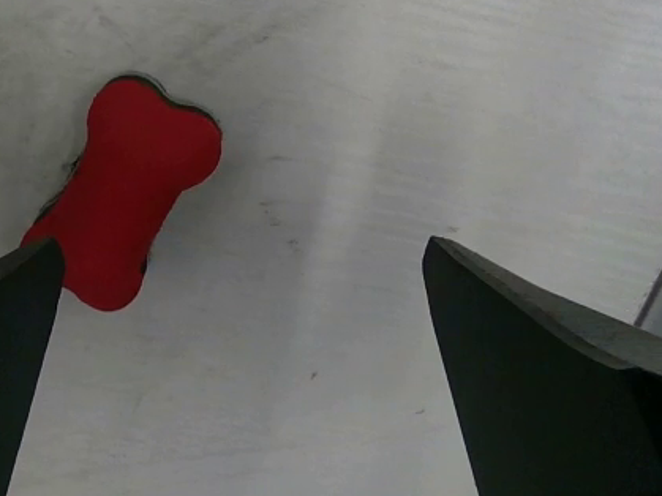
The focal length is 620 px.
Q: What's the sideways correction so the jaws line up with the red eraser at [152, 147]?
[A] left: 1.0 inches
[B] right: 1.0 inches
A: [A]
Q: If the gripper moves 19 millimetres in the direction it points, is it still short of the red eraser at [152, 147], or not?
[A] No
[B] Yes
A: [B]
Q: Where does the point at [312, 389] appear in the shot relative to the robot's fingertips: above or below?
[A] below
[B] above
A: [A]
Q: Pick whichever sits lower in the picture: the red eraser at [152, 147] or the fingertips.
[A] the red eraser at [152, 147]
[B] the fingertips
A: [B]
